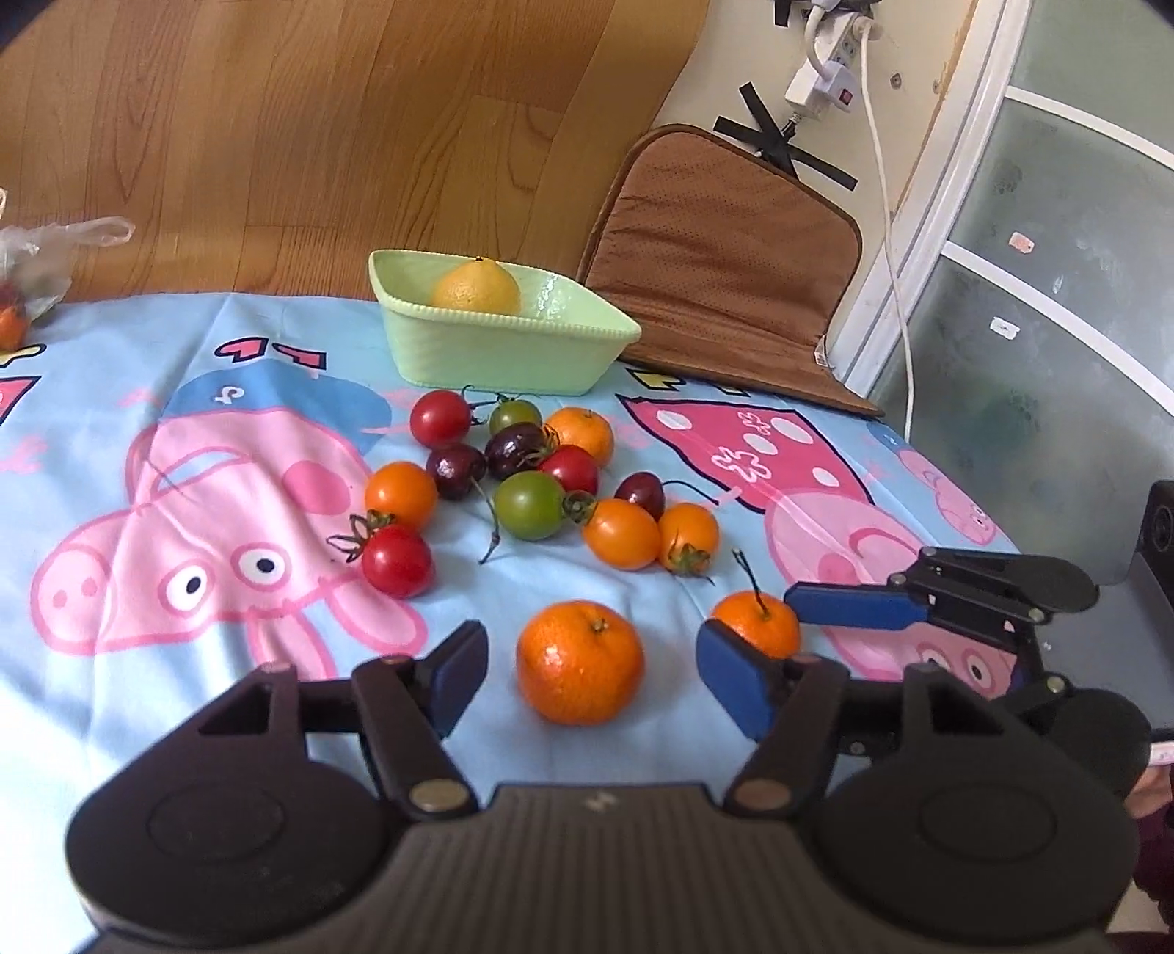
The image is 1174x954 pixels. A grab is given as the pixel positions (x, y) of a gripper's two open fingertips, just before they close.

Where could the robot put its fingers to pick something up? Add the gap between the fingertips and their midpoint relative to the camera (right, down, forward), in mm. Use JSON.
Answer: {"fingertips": [[484, 639], [657, 719]], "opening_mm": 61, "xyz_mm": [-10, 56, 168]}

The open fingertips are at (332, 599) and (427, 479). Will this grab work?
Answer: No

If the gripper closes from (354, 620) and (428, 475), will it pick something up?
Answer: No

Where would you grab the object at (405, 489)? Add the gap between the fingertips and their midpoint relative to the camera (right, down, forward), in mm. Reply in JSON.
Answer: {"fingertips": [[331, 481], [459, 625]], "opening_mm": 89, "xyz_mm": [-79, 15, 191]}

